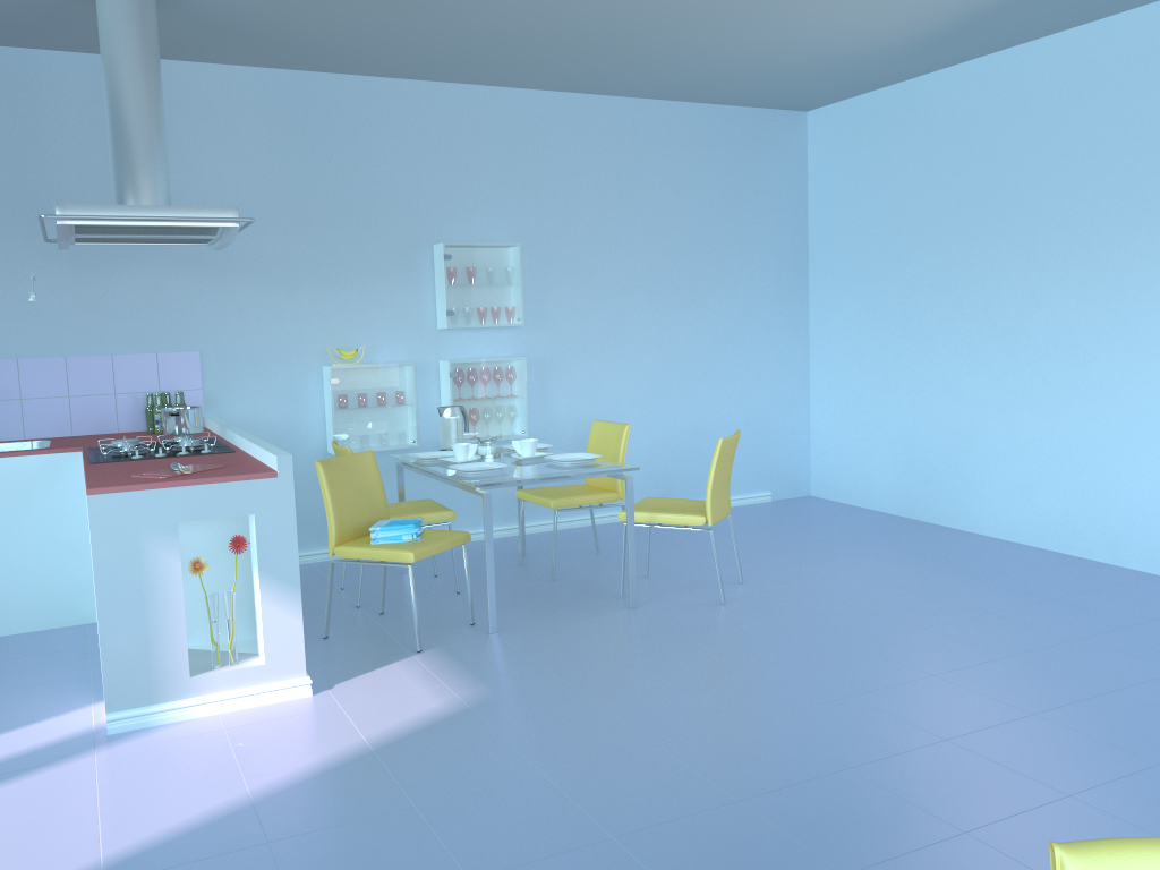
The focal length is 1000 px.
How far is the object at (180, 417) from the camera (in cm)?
412.3
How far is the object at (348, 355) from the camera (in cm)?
517.4
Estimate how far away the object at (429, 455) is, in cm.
466.5
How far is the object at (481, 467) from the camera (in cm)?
421.2
